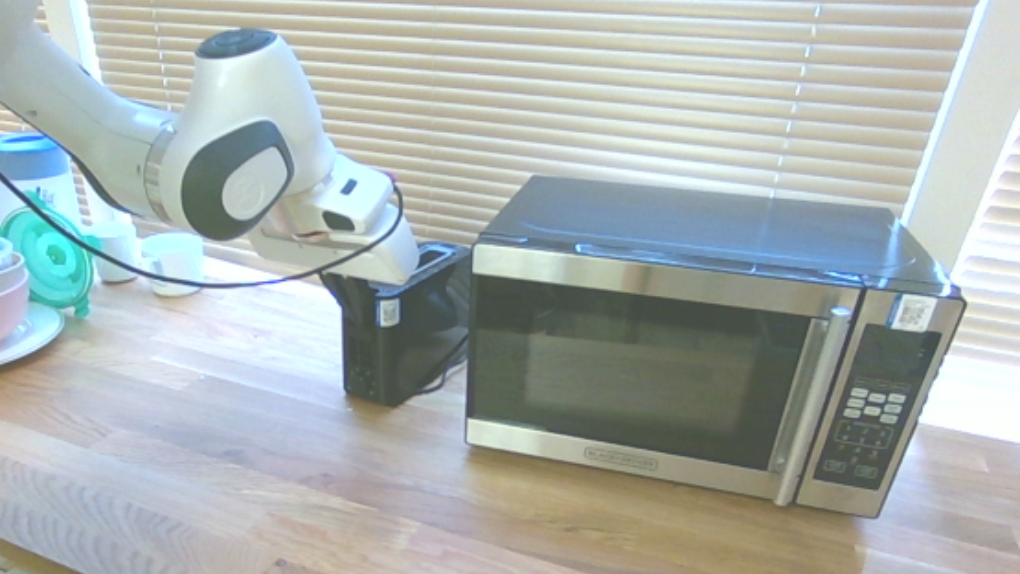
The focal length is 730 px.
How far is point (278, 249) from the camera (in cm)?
78.6
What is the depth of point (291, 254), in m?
0.783
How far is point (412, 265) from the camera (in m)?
0.724
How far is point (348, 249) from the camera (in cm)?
73.0
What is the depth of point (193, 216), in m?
0.579
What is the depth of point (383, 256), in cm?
71.3
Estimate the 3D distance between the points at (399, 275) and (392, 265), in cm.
1.2
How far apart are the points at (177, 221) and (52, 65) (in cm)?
14.1
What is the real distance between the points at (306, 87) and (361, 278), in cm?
21.8
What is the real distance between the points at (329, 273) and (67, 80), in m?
0.305
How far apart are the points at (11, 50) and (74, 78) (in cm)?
13.0
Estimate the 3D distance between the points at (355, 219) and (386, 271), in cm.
7.9
